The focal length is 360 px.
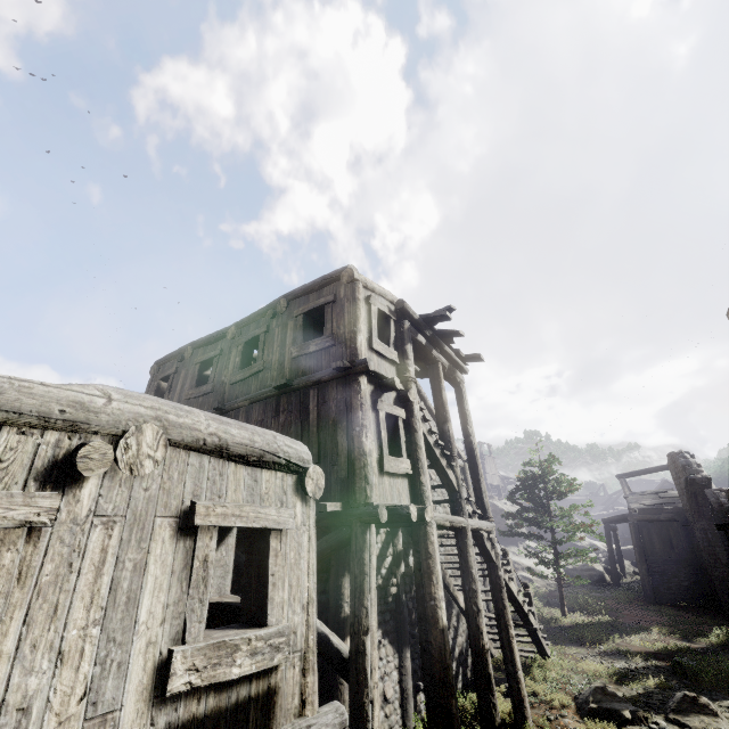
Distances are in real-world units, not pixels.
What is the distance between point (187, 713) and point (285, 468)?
7.40ft

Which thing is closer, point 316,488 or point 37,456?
point 37,456

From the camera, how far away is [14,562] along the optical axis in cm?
233

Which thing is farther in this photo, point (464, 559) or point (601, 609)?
point (601, 609)

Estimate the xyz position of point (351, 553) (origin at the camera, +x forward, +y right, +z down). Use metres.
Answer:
(6.11, -0.22, 3.16)

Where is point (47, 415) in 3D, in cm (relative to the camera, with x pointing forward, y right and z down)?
(267, -233, 37)

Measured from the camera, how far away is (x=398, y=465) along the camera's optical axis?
25.6 ft

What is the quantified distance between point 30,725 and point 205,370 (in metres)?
10.1

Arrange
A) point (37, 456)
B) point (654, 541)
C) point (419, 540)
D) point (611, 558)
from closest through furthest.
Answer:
1. point (37, 456)
2. point (419, 540)
3. point (654, 541)
4. point (611, 558)

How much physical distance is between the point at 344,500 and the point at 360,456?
841 millimetres

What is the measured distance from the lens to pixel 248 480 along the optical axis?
408cm

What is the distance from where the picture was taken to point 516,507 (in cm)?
3722

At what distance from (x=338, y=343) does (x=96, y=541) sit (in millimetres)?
6008

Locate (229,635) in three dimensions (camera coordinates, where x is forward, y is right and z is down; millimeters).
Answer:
(3402, -1260, 2525)

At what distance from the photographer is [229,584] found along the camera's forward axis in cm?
523

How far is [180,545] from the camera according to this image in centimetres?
324

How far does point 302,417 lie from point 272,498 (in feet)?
12.4

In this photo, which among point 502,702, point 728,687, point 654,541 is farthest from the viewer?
point 654,541

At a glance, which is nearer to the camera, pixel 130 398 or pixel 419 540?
pixel 130 398

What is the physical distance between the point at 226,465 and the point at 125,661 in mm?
1661

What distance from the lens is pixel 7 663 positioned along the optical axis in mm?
2215

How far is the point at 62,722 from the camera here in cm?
233

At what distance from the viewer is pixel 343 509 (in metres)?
6.35
